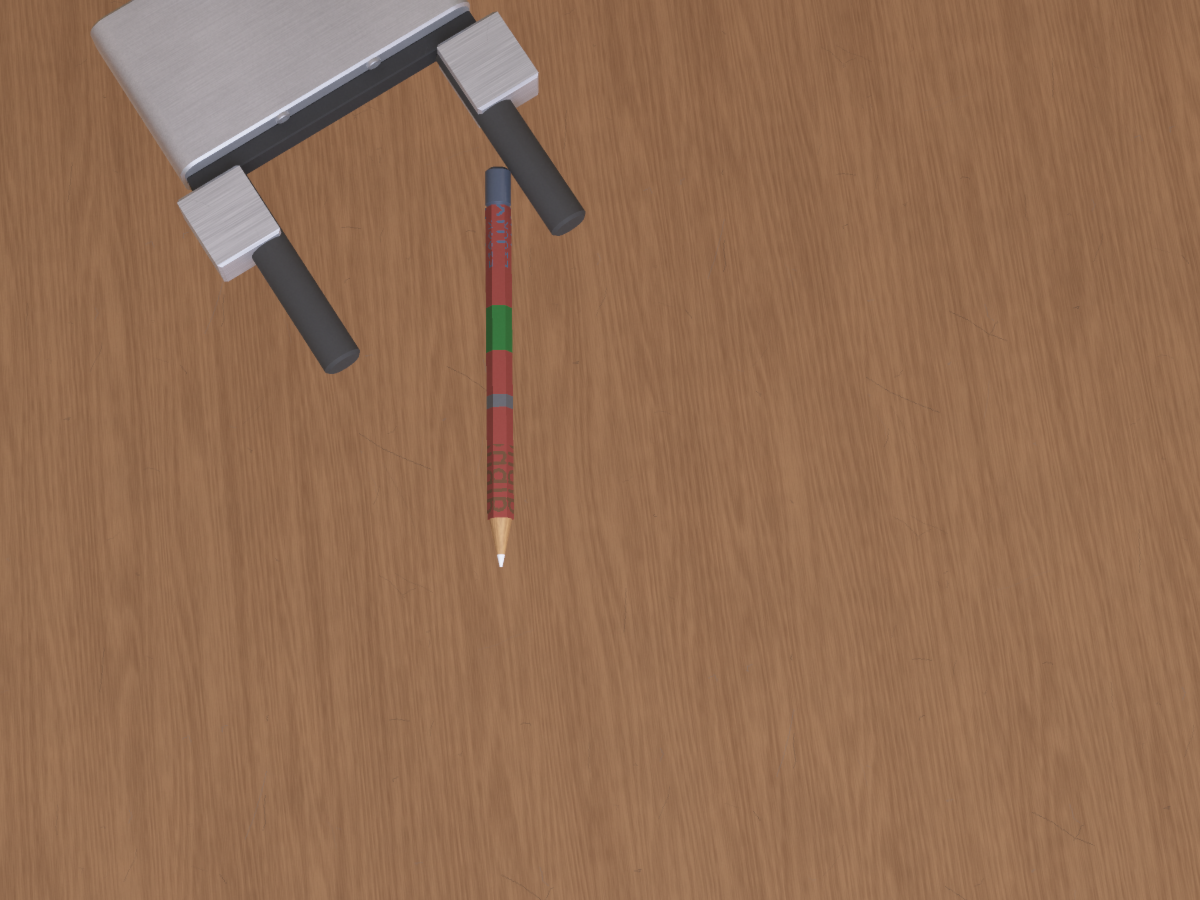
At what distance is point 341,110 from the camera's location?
2.681 ft

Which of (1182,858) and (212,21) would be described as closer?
(212,21)

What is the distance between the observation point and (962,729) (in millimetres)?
1768

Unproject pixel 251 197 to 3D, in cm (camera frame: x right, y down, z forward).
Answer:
(-11.0, -8.0, 80.2)

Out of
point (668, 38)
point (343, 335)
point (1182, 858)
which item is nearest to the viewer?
point (343, 335)

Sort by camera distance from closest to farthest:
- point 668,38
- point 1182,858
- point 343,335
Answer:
point 343,335 → point 1182,858 → point 668,38

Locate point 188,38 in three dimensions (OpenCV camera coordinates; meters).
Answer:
(-0.131, -0.131, 0.810)

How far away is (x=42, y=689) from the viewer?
1.770m

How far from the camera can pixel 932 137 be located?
6.205ft

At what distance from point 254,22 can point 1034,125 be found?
1172 millimetres

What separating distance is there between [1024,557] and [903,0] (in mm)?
439

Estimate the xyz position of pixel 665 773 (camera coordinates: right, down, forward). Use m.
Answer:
(0.045, 0.224, 1.757)

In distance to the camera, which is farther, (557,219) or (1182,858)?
(1182,858)

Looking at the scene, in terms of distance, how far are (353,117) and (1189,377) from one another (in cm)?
64.3

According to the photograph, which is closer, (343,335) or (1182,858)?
(343,335)

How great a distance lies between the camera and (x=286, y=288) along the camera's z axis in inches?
31.46

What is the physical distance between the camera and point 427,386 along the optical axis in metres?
1.834

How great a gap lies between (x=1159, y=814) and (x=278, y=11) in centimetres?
113.0

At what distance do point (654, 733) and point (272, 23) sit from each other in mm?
1020

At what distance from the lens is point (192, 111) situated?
80.4 cm

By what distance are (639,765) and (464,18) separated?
3.302 feet

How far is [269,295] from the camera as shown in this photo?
1852mm

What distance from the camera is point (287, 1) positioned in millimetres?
813
